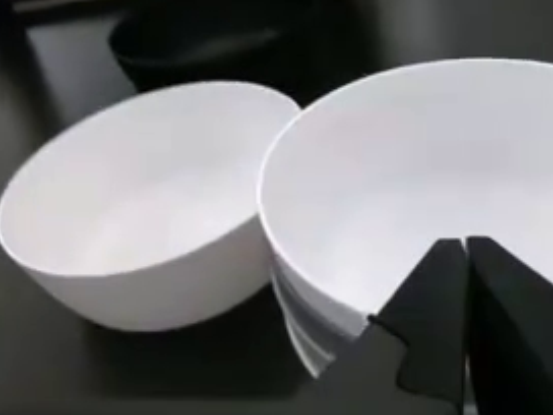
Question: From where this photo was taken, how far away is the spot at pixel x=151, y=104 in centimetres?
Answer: Somewhere near 41.0 centimeters.

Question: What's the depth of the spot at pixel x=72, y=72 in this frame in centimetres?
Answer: 60.1 centimeters.

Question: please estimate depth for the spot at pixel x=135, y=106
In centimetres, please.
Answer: Roughly 41.0 centimeters from the viewpoint.

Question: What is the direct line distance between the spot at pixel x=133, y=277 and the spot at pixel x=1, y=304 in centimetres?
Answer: Best guess: 12.7 centimeters.

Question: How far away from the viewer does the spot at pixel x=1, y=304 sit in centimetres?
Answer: It's 38.2 centimeters away.

